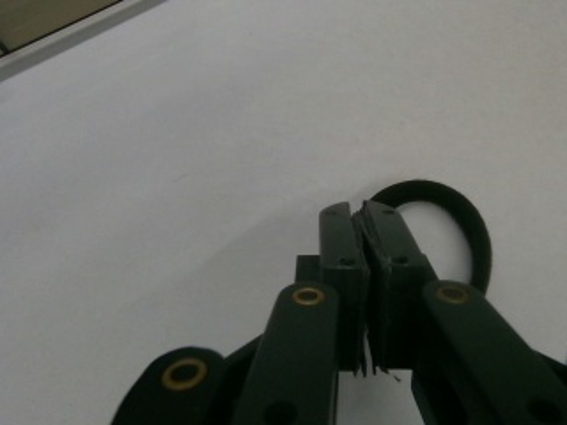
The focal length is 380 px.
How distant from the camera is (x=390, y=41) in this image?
6.03 inches

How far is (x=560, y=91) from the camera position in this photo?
0.471 feet

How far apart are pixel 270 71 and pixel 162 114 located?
0.043 meters

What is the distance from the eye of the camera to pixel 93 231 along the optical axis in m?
0.121

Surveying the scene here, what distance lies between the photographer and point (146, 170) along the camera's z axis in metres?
0.129

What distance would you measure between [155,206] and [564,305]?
0.131 metres

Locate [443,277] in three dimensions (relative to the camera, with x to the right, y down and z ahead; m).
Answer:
(0.049, 0.020, 0.114)

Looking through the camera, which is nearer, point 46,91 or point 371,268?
point 371,268

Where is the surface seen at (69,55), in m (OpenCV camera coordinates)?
(-0.080, -0.059, 0.149)

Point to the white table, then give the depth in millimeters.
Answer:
(160, 177), 128 millimeters

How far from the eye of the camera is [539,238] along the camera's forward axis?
11.9 cm

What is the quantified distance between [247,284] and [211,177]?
38 mm

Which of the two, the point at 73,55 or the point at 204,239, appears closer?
the point at 204,239

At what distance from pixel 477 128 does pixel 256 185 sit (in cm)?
8.4

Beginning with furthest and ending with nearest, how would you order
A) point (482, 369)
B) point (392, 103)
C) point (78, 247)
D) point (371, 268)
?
point (392, 103) → point (78, 247) → point (371, 268) → point (482, 369)

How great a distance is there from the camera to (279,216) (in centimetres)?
12.2

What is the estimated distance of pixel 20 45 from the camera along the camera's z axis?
0.144m

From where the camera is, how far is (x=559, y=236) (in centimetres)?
11.9
